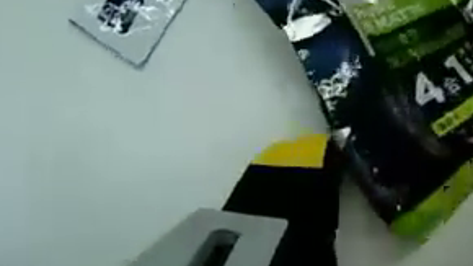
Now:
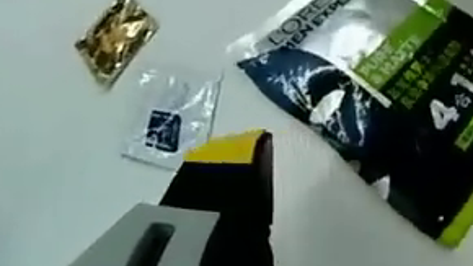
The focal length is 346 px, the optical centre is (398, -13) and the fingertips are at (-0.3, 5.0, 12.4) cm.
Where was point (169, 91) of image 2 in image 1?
out of view
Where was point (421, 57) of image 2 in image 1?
[420, 27]
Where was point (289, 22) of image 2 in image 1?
out of view
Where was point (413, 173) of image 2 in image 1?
[377, 139]
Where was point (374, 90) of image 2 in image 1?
[362, 34]
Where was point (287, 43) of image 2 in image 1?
out of view
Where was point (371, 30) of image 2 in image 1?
out of view
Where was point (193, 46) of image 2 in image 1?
out of view
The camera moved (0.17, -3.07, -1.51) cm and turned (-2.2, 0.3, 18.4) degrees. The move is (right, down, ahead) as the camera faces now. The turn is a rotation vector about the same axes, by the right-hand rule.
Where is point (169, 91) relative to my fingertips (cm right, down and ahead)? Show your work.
Match in image 1: out of view, so can't triangulate
Depth: about 16.5 cm
Right of the camera: about -13.6 cm
Down from the camera: about 6.1 cm
From the fingertips = (right, down, depth) - fingertips = (-13.6, 6.1, 16.5) - (-0.3, 5.0, 12.4) = (-13.3, 1.1, 4.1) cm
Would closing now pinch that exact spot? no
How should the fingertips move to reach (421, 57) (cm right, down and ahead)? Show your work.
Match in image 1: (420, 27)
Lens distortion: small
Without the rotation = (420, 27) rotated by (2.2, -0.3, -18.4) degrees = (427, 5)
Parallax in y = 5 - 57 = -52 px
Pixels from centre = 5 - (-13) = 18 px
Depth = (focal length * move down - pixels from centre * move ahead) / parallax = (346 * (-3.07) - 18 * (-1.51)) / (-52) = (-1062.22 - (-27.18)) / (-52) = -1035.04 / (-52) = 19.9 cm
Right of the camera = (x - centre x) * depth / focal length = (421 - 398) * 19.9 / 346 = 1.3 cm
Down from the camera = (y - centre y) * depth / focal length = (57 - (-13)) * 19.9 / 346 = 4.0 cm
From the fingertips = (right, down, depth) - fingertips = (1.3, 4.0, 19.9) - (-0.3, 5.0, 12.4) = (1.6, -1.0, 7.5) cm
Would closing now pinch that exact spot? no
